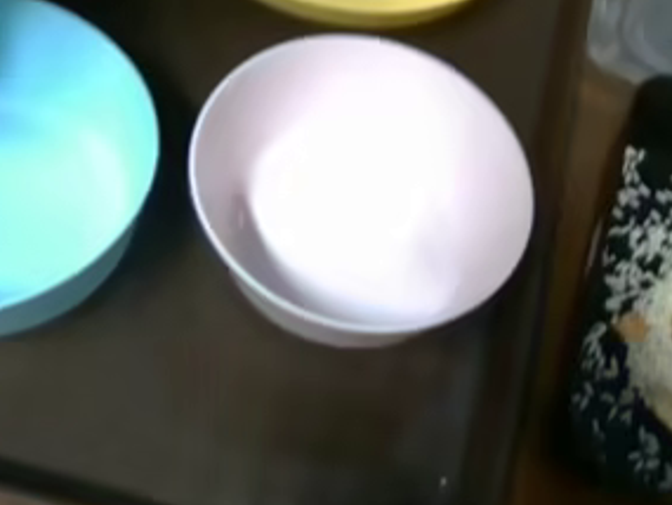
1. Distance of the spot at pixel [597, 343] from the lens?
303 mm.
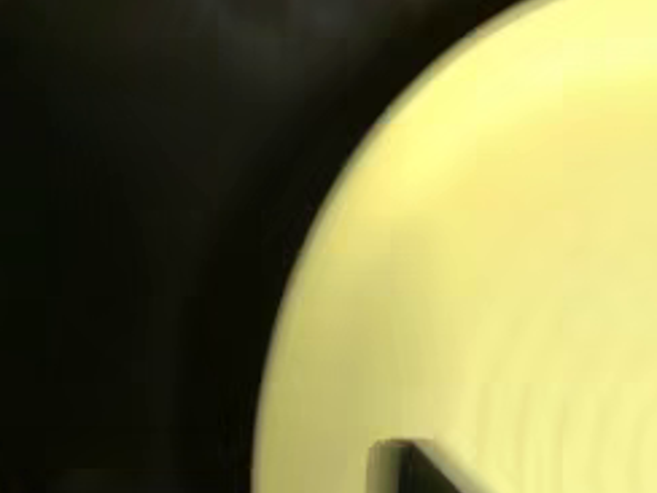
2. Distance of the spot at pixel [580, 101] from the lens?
165 mm.
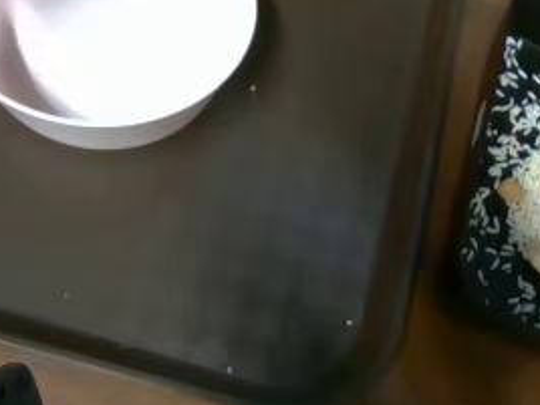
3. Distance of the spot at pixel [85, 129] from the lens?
261 mm.
